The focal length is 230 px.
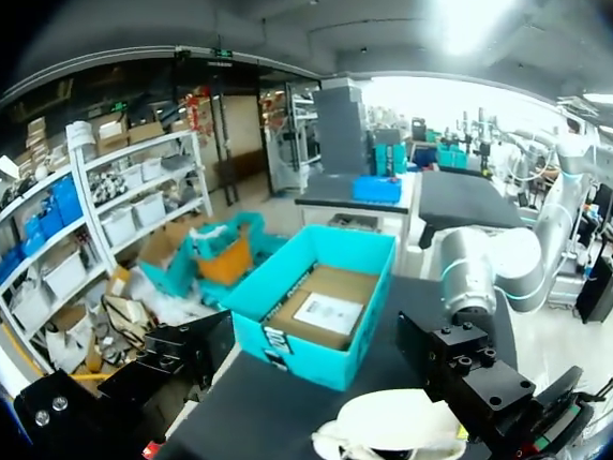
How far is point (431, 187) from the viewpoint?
1.49 meters

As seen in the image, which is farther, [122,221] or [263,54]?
[263,54]

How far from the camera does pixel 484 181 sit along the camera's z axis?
5.205ft

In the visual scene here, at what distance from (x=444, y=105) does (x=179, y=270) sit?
5698 mm

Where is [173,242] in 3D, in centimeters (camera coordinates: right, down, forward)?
(-103.1, 9.1, 153.0)

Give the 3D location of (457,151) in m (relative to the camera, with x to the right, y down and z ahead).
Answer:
(1.754, -0.939, 2.119)

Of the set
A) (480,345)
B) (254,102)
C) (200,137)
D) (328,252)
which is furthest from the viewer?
(254,102)

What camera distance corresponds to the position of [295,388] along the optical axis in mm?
392

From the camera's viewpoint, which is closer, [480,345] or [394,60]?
[480,345]

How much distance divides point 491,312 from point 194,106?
2.55 m

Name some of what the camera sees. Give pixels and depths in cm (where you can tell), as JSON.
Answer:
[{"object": "insole", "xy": [393, 417], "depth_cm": 18.0}, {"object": "shoe", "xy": [361, 459]}]

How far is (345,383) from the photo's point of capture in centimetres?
35.5

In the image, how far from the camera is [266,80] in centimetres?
363.0

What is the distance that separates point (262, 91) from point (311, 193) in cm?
314.5

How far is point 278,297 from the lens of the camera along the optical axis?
607 mm

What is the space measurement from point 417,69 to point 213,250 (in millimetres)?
5191

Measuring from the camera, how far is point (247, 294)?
50.6 cm

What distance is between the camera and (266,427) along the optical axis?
0.31m
